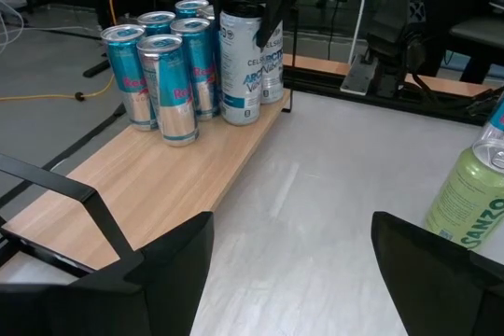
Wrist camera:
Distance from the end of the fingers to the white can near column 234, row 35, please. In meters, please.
0.309
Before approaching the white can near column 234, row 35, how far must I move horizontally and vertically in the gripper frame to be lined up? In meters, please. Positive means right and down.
-0.045, -0.084
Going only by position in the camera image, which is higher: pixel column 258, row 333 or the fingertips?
the fingertips
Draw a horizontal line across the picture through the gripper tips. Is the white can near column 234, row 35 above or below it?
above
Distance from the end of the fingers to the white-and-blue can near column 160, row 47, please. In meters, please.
0.307
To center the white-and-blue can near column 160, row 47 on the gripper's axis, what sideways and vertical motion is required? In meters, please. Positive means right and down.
-0.128, -0.071
